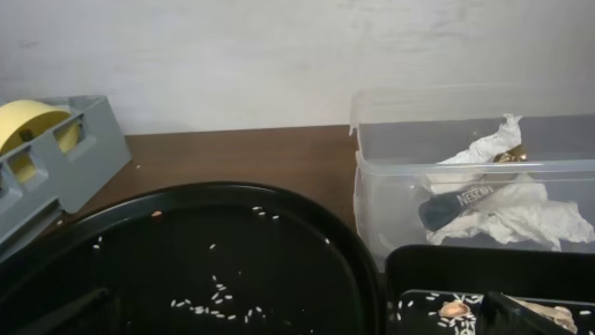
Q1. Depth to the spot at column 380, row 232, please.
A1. 319 millimeters.

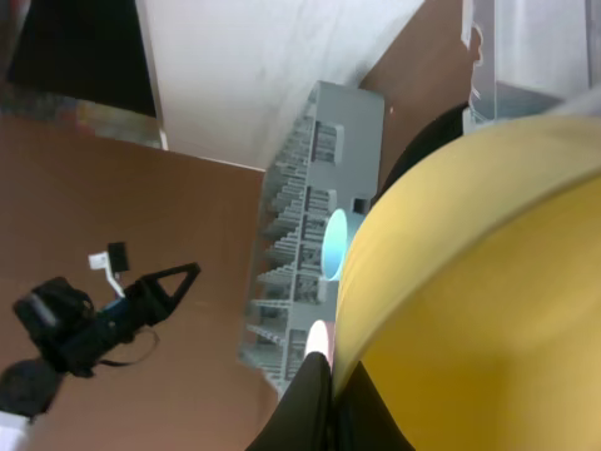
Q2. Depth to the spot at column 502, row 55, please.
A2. 205 millimeters.

